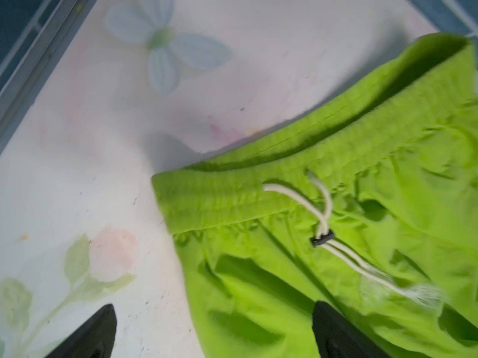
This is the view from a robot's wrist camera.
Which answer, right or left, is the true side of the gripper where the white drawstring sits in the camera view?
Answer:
right
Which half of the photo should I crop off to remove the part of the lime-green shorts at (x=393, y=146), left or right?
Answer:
right
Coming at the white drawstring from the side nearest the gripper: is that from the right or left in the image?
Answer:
left
